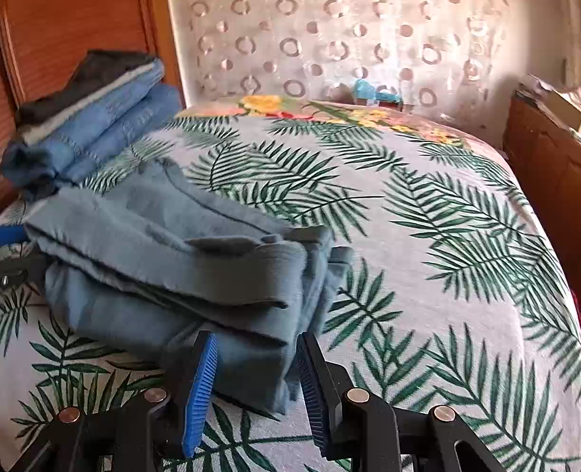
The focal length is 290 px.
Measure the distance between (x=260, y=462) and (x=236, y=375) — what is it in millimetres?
46

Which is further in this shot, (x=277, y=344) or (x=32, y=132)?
(x=32, y=132)

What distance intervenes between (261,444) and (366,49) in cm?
195.0

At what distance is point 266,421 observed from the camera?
135 millimetres

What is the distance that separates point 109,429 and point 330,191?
0.864ft

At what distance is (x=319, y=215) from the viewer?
262mm

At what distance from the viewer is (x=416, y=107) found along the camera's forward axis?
5.540 feet

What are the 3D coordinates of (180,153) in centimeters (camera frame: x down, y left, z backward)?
(-11.0, 13.8, -37.2)

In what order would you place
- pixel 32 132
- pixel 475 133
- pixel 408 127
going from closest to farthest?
pixel 32 132, pixel 408 127, pixel 475 133

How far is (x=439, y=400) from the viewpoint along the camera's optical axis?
0.464ft

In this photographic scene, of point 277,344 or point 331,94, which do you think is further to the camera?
point 331,94

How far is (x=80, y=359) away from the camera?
153 millimetres

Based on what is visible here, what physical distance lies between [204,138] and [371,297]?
321 millimetres

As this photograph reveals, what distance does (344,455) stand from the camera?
0.065 metres

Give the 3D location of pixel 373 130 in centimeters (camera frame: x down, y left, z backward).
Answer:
(-15.2, -12.0, -41.7)

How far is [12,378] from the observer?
0.134 m

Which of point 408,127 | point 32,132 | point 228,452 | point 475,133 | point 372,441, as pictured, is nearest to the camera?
point 372,441

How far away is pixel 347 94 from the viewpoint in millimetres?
1774

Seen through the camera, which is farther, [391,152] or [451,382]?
[391,152]

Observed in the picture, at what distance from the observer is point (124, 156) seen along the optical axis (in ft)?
1.285

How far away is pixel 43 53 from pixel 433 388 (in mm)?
1190

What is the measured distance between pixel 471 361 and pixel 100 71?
0.567m

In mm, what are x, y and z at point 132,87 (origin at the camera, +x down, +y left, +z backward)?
(-242, 234, -397)
